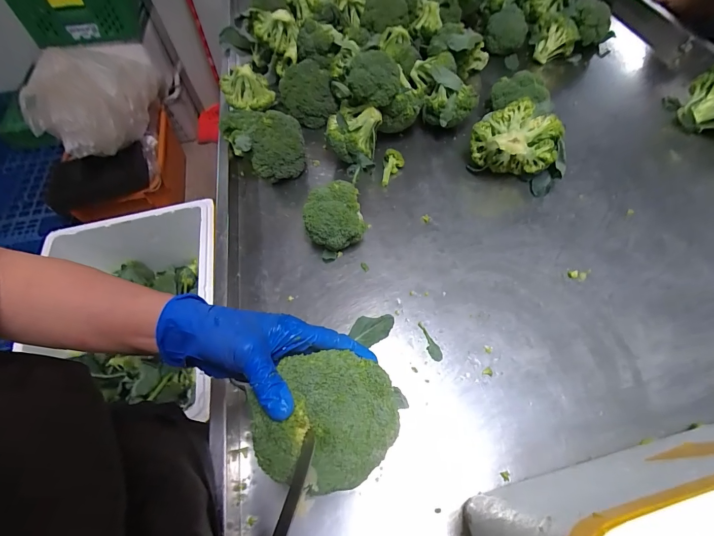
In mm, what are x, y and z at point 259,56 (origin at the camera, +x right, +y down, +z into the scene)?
(-233, -507, 831)

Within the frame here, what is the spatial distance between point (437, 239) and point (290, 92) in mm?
428

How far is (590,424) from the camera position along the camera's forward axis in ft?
1.45

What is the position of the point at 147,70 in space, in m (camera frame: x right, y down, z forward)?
(-0.853, -0.804, 1.411)

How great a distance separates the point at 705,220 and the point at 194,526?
85.9cm

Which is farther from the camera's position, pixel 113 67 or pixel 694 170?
pixel 113 67

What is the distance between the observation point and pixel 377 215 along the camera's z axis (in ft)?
2.14

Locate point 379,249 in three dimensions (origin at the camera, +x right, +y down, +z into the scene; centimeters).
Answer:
(3.9, -3.1, 59.3)

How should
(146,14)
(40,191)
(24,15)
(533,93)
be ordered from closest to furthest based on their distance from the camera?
(533,93)
(24,15)
(146,14)
(40,191)

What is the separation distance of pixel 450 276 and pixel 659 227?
368mm

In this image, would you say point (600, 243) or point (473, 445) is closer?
point (473, 445)

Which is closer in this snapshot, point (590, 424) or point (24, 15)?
point (590, 424)

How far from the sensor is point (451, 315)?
1.736 feet

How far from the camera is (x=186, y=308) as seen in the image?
11.12 inches

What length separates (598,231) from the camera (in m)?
0.59

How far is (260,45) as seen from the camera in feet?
2.67

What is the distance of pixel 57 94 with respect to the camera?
3.924ft

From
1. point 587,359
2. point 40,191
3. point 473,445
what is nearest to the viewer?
point 473,445

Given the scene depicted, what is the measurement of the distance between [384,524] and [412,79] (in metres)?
0.78

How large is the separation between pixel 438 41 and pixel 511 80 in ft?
0.64

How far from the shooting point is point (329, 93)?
0.70 metres

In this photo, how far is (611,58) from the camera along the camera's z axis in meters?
0.87

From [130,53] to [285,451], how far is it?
5.728ft
